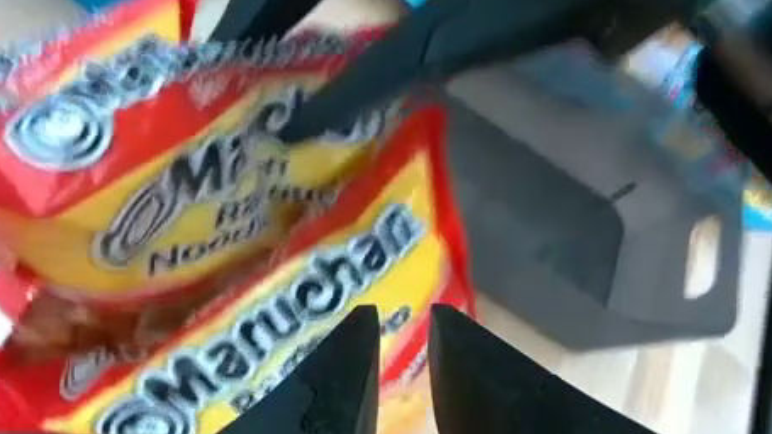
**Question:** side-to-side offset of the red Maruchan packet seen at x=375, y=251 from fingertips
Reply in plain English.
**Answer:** The lateral shift required before the jaws line up with the red Maruchan packet seen at x=375, y=251 is 3 mm to the left.

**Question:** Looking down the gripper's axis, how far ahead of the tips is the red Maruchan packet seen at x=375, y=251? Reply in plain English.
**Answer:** The gripper's remaining advance to be level with the red Maruchan packet seen at x=375, y=251 is 42 mm.

